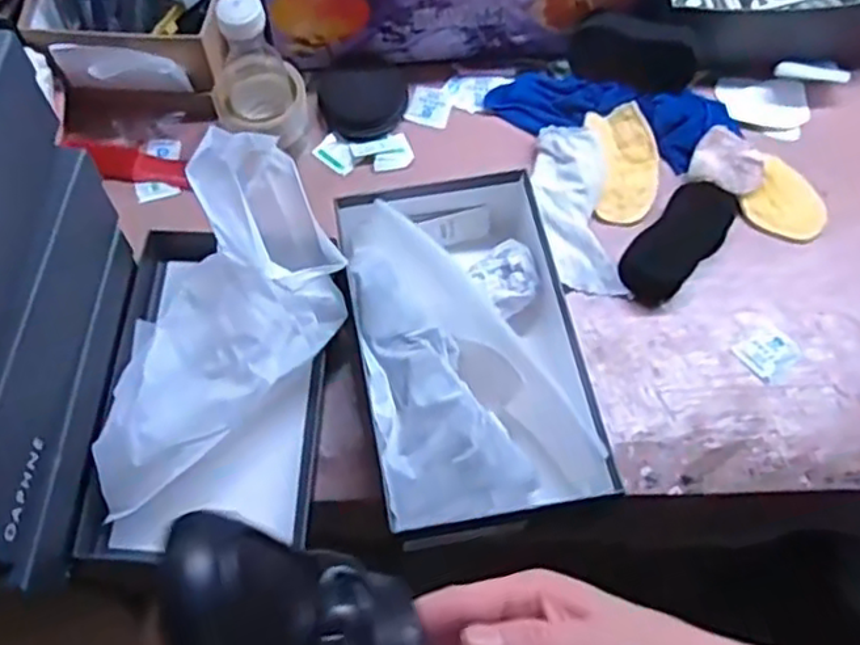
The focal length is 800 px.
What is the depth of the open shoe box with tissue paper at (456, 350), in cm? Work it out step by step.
Edges: (444, 181), (506, 514)
True span ≈ 29.2 cm
Span in the image = sqrt((506 - 444)^2 + (514 - 181)^2) = 339 px
Distance = focal length * true span / span in the image = 800 * 29.2 / 339 = 68.9 cm
